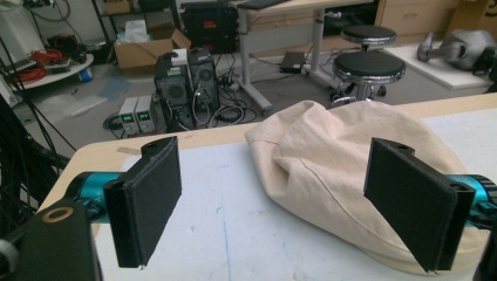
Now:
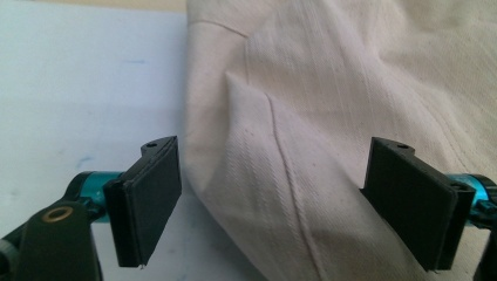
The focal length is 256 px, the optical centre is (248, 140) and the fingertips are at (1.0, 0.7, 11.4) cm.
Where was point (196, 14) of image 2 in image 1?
[252, 139]
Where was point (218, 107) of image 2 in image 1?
[276, 171]
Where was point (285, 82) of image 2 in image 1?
[301, 155]
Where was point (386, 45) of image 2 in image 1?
[337, 133]
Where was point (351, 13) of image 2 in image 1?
[317, 124]
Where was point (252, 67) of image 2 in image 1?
[284, 152]
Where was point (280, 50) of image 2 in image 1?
[295, 143]
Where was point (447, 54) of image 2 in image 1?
[362, 131]
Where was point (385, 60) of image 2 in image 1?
[339, 139]
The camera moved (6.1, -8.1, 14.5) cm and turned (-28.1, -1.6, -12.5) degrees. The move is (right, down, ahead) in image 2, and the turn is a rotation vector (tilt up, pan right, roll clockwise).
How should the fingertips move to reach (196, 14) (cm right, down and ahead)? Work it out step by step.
In image 1: (252, 139)
Lens distortion: small
Without the rotation = (252, 139) rotated by (28.1, 1.6, 12.5) degrees = (276, 5)
Shift in x = 276 - 196 = 80 px
Pixels from centre = 276 - 248 = 28 px
Depth = (focal length * move right - pixels from centre * move ahead) / shift = (256 * 6.1 - 28 * 14.5) / 80 = (1561.6 - 406) / 80 = 1155.6 / 80 = 14.4 cm
Right of the camera = (x - centre x) * depth / focal length = (196 - 248) * 14.4 / 256 = -2.9 cm
Down from the camera = (y - centre y) * depth / focal length = (14 - 140) * 14.4 / 256 = -7.1 cm
Offset = (right, down, depth) - fingertips = (-2.9, -7.1, 14.4) - (1.0, 0.7, 11.4) = (-3.9, -7.8, 3.0) cm
Between the fingers? no
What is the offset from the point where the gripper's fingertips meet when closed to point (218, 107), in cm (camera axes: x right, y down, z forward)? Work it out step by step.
In image 1: (276, 171)
Lens distortion: small
Without the rotation = (276, 171) rotated by (28.1, 1.6, 12.5) degrees = (292, 49)
Shift in x = 292 - 218 = 74 px
Pixels from centre = 292 - 248 = 44 px
Depth = (focal length * move right - pixels from centre * move ahead) / shift = (256 * 6.1 - 44 * 14.5) / 74 = (1561.6 - 638) / 74 = 923.6 / 74 = 12.5 cm
Right of the camera = (x - centre x) * depth / focal length = (218 - 248) * 12.5 / 256 = -1.5 cm
Down from the camera = (y - centre y) * depth / focal length = (107 - 140) * 12.5 / 256 = -1.6 cm
Offset = (right, down, depth) - fingertips = (-1.5, -1.6, 12.5) - (1.0, 0.7, 11.4) = (-2.5, -2.3, 1.1) cm
Between the fingers? no
